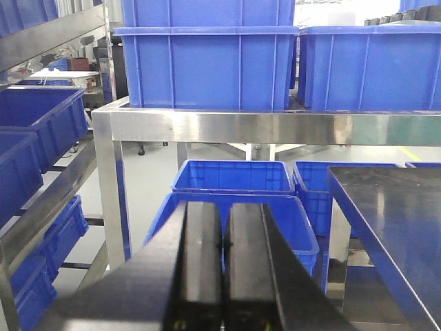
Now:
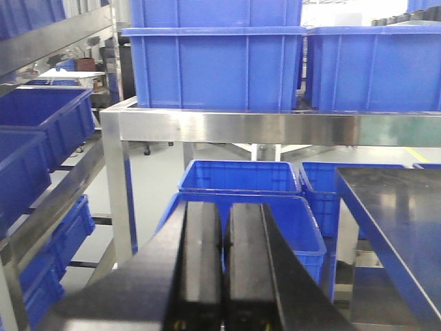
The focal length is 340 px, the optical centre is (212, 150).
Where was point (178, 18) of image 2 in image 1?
[171, 17]
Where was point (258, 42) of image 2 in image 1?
[250, 41]
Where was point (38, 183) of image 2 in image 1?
[29, 183]
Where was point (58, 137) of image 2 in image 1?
[50, 137]
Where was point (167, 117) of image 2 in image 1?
[159, 117]
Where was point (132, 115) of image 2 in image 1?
[124, 115]
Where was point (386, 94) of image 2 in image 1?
[378, 94]
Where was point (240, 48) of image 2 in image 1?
[233, 48]
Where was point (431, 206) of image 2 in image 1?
[422, 205]
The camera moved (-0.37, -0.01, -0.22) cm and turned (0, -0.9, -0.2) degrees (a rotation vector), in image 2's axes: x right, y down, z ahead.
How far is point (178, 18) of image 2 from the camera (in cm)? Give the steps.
Match in image 1: (171, 17)
Lens distortion: small
Corrected for the turn = (171, 17) rotated by (0, 0.9, 0.2) degrees = (177, 17)
Shift in x = 177 - 178 = -1 px, too small to triangulate
Depth ≈ 64.4 cm
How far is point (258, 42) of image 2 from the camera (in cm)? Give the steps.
Match in image 1: (250, 41)
Lens distortion: small
Corrected for the turn = (250, 41) rotated by (0, 0.9, 0.2) degrees = (256, 41)
Shift in x = 256 - 258 = -2 px, too small to triangulate
Depth ≈ 64.1 cm
